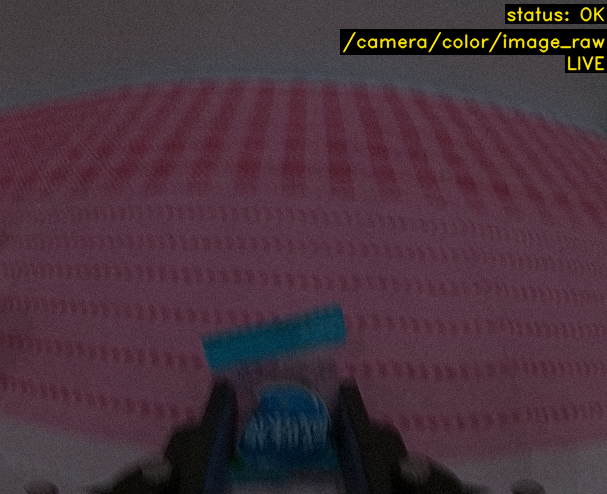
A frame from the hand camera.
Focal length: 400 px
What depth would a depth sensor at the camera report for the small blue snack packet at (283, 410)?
9.5 cm.
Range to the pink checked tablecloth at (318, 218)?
19.1 cm.
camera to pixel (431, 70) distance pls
32.1 cm.
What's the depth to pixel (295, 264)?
16.9 cm.
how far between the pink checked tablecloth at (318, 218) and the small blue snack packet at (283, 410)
11.2 cm.
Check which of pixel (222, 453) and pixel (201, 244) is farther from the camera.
Pixel (201, 244).
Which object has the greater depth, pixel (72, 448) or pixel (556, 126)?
Pixel (556, 126).
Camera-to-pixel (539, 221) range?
20.3 cm.
